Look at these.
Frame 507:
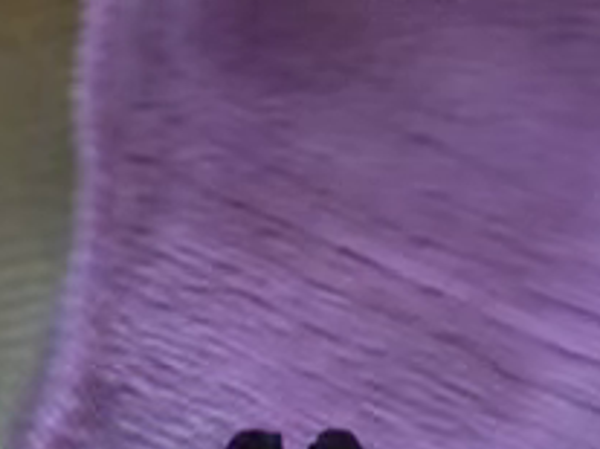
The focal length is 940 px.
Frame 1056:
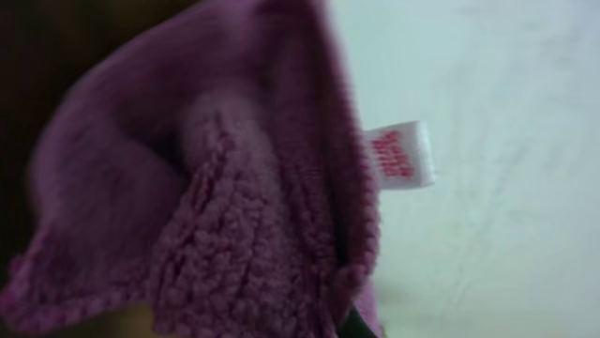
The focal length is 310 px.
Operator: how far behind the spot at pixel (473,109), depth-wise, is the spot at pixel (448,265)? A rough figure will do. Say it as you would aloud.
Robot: Eighteen centimetres.
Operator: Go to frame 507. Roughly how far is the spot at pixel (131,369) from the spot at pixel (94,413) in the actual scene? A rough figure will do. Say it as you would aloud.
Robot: One centimetre.
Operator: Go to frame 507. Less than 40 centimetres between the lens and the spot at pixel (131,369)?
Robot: Yep.
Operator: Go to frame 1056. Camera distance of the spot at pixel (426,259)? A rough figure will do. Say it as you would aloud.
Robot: Forty-two centimetres.
